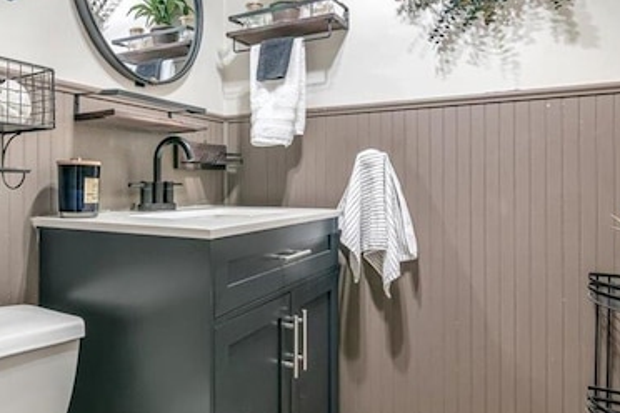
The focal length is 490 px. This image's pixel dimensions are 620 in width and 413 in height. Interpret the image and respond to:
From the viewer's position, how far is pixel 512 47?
1788 mm

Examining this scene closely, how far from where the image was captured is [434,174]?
189cm

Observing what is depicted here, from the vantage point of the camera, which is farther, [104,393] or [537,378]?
[537,378]

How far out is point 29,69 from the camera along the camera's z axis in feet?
4.10

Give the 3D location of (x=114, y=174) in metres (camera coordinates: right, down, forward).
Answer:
(-0.67, -0.11, 1.58)

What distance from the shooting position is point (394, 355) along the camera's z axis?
1.95m

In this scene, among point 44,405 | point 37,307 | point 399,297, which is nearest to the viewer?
point 44,405

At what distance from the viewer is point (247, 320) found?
3.94 feet

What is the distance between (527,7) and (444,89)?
37 centimetres

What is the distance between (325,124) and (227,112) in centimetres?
49

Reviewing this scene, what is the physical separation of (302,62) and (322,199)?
559mm

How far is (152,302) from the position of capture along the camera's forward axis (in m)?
1.10

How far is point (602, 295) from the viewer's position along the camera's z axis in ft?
5.06

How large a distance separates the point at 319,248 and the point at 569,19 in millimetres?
1120

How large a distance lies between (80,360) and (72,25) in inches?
39.2

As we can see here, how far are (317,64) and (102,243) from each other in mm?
1264

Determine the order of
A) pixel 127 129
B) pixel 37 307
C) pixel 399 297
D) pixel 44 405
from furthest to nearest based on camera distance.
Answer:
1. pixel 399 297
2. pixel 127 129
3. pixel 37 307
4. pixel 44 405

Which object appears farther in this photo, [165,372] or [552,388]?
[552,388]

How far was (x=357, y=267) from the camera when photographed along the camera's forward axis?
1865 millimetres

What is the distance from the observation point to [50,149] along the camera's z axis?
1.33 m

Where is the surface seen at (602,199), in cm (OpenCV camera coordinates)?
(91, -3, 171)

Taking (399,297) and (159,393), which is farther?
(399,297)

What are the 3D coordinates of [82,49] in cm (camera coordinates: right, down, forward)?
(-73, -50, 144)
